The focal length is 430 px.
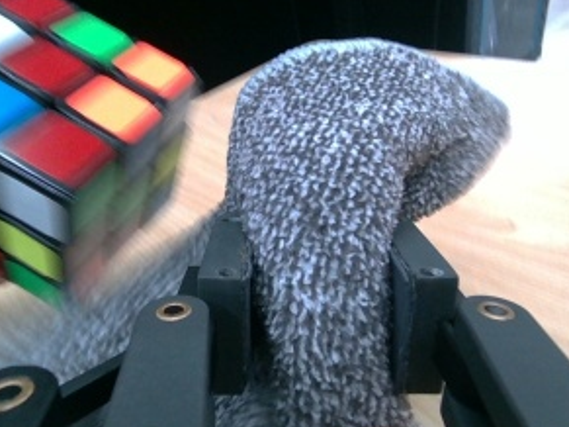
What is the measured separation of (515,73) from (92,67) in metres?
0.444

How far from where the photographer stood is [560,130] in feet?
1.105

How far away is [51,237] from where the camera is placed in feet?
0.317

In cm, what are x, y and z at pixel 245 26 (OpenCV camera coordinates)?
(-11.2, -53.2, 121.1)

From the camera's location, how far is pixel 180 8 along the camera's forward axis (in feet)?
3.468

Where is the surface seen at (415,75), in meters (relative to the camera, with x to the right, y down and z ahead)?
(0.033, -0.035, 0.109)

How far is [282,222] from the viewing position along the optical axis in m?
0.088

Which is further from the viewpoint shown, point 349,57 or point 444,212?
point 444,212

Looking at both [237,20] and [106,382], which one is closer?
[106,382]

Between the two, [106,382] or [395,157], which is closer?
[106,382]

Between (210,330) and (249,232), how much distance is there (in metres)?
0.028

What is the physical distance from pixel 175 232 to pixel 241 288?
26.6 cm

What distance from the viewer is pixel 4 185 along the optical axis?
3.49 inches

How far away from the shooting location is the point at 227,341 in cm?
7.9

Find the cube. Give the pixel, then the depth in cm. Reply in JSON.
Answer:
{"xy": [8, 120], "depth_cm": 8.8}

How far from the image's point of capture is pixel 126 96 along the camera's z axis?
0.106 metres

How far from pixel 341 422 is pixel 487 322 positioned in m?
0.032

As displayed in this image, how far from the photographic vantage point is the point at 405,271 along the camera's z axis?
0.081 m
